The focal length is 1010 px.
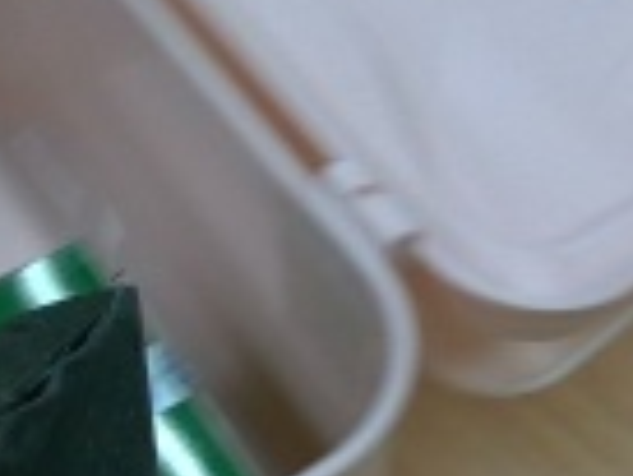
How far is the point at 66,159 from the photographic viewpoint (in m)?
0.32

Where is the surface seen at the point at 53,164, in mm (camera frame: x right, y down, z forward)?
(-80, -23, 337)

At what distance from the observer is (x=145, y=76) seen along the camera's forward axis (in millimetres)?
238

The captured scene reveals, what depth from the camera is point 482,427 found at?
0.970 ft

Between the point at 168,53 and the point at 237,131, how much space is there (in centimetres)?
2.9

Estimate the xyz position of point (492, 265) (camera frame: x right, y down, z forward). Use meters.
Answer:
(0.034, 0.005, 0.191)

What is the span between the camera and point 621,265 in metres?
0.19

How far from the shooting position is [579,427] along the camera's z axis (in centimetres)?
29.4

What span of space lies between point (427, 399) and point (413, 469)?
0.02 metres

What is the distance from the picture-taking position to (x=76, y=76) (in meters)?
0.28

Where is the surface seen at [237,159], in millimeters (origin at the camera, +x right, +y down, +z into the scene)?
(-15, -16, 209)

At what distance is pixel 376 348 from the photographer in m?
0.18

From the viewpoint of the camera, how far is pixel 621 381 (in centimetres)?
30.2

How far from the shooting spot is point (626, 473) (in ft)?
0.93
